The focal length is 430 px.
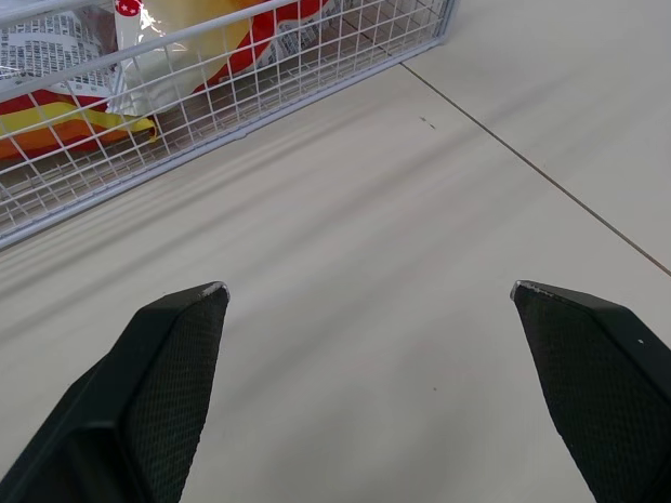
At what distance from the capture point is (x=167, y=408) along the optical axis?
6.7cm

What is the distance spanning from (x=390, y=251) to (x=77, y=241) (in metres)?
0.150

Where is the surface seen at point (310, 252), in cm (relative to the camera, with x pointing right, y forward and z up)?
(-1.2, 20.7, 0.0)

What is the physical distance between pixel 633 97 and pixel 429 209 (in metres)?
0.181

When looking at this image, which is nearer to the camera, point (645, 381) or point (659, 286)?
point (645, 381)

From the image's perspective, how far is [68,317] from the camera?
18.4 cm

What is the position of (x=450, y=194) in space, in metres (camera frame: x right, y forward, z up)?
(0.063, 0.231, 0.031)

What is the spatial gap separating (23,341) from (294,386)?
0.117 meters

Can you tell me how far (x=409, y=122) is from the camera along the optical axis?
25.8 centimetres

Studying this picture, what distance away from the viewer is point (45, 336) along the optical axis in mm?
179

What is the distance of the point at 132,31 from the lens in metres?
0.160

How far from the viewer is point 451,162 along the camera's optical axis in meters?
0.244

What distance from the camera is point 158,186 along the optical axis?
22.1 centimetres

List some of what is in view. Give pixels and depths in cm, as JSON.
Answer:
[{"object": "basket", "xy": [209, 81], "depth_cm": 20.4}]

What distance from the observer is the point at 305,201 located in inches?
8.77

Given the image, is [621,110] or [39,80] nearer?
[39,80]

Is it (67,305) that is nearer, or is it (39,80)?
(39,80)
